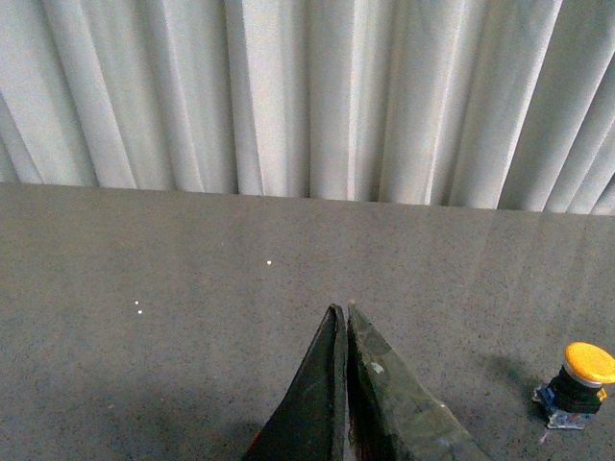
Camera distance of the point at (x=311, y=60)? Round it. ~58 cm
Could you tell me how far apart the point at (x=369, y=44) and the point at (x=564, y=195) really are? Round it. ~42 cm
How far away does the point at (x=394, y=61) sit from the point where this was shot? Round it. ~57 cm
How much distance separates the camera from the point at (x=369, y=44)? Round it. ~57 cm
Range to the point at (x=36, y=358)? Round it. ~39 cm
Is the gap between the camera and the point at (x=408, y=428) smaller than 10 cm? yes
